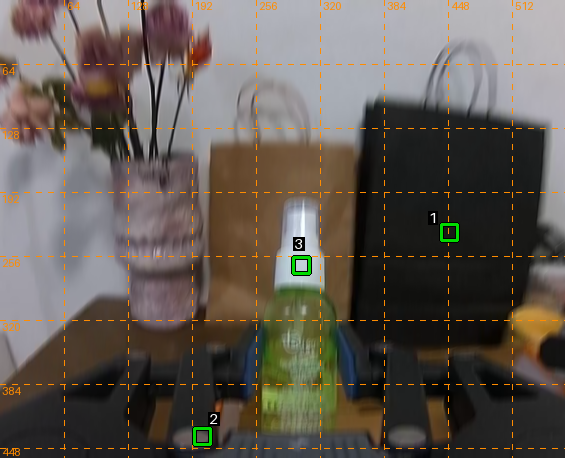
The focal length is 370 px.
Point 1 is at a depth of 0.440 metres.
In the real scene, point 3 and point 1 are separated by 0.351 metres, point to point.
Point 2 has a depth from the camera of 0.060 metres.
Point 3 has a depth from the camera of 0.155 metres.
